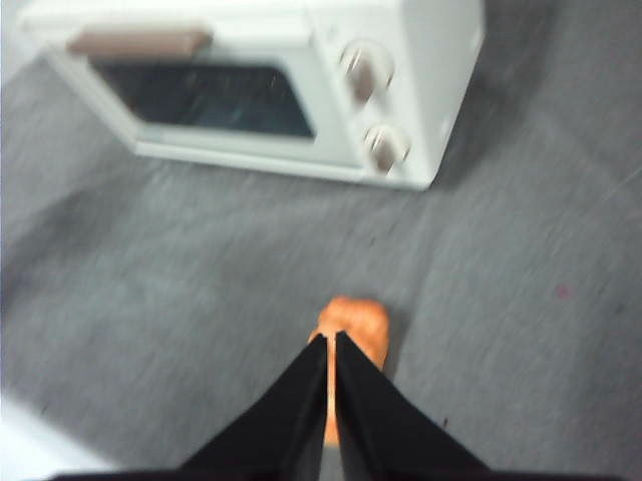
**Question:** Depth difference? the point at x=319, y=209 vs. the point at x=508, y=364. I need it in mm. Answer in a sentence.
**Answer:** That's about 124 mm.

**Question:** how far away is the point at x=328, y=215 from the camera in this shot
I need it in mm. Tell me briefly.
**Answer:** Approximately 438 mm.

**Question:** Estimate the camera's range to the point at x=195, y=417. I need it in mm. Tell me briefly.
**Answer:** 364 mm from the camera.

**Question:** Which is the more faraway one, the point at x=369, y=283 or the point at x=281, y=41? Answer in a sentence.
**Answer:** The point at x=369, y=283 is farther.

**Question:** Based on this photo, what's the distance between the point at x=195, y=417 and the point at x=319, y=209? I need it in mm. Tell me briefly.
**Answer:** About 214 mm.

